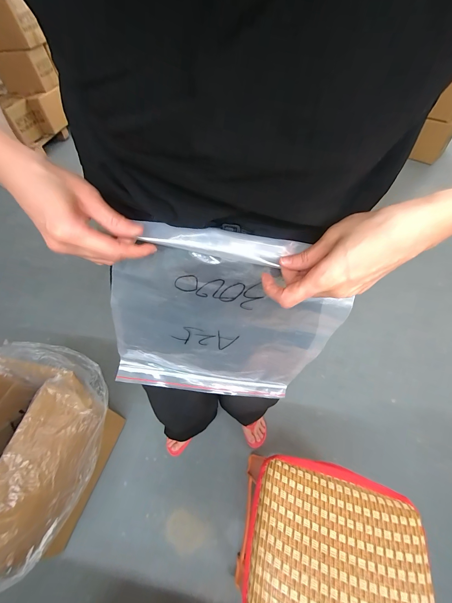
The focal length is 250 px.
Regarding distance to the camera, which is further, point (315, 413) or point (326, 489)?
point (315, 413)

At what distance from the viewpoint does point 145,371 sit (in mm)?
421

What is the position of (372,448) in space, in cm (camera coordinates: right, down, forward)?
(58.5, 58.5, 99.3)

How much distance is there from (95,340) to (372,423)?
161.4 centimetres

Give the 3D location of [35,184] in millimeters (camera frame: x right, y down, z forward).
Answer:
(-150, -92, 198)

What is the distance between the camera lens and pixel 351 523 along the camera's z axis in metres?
0.45

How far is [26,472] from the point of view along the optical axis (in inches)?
24.15

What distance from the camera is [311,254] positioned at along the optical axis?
0.23m

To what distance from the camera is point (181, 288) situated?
290 millimetres

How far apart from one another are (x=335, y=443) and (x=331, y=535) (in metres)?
0.59

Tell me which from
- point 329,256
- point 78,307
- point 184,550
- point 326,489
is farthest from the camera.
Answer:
point 78,307

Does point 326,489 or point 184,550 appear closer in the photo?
point 326,489

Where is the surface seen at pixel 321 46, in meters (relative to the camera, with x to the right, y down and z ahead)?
(0.049, -0.130, 0.127)

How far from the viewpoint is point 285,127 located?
0.495ft

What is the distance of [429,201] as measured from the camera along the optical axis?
175mm

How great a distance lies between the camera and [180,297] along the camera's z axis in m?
0.30

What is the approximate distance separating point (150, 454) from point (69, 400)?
17.18 inches

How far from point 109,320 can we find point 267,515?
1.53 m

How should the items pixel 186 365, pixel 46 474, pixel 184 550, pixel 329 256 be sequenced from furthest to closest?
pixel 184 550 → pixel 46 474 → pixel 186 365 → pixel 329 256

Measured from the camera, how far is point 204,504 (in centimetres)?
86.7

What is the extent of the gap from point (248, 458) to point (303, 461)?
0.50 metres

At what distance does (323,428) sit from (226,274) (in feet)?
3.22

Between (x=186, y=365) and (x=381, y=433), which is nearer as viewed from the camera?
(x=186, y=365)
